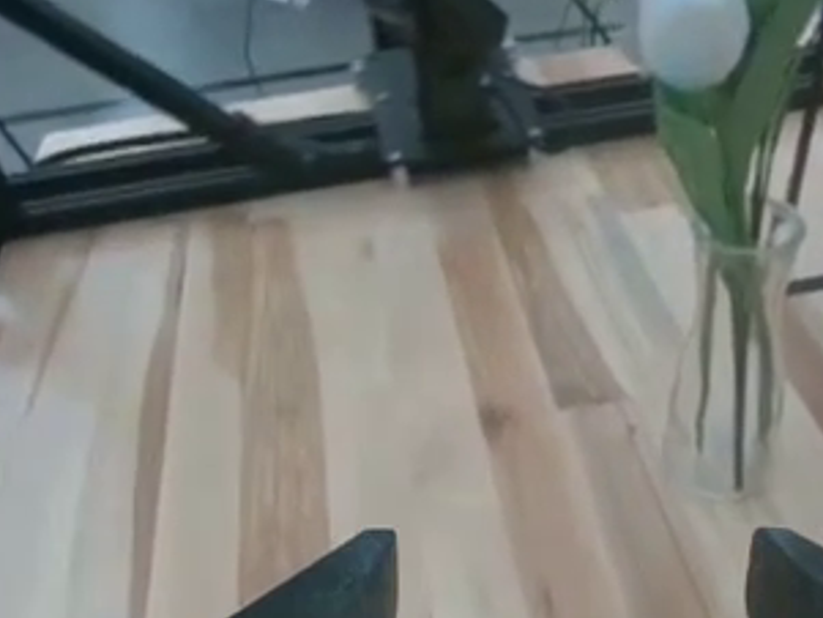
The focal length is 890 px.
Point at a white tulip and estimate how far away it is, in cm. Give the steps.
Location: (690, 6)
Edge pixels: (638, 12), (747, 12)
Size in the image = 747 - 638 = 109 px
Real size ~ 3.3 cm
Distance = focal length * real size / size in the image = 890 * 3.3 / 109 = 26.9 cm
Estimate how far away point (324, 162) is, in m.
0.69
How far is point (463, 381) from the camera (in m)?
0.52
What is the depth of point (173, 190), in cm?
67.9
